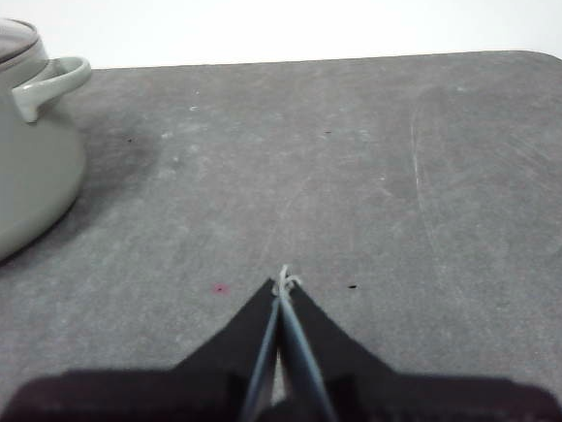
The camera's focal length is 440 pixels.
Prompt: So how far away from us is the surface at column 287, row 0 in this picture? In millimetres, please. Return JSON.
Response: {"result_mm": 666}

Prompt: How far is the surface at column 123, row 147 from where the picture was taken? In millimetres, please. Return JSON.
Response: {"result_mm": 477}

Prompt: How far is the surface at column 359, row 306 from where the picture was taken? In millimetres, please. Return JSON.
Response: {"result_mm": 279}

Prompt: How far are the surface at column 534, row 204 and the surface at column 123, row 147 from each other? In millimetres, please. Return JSON.
Response: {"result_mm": 402}

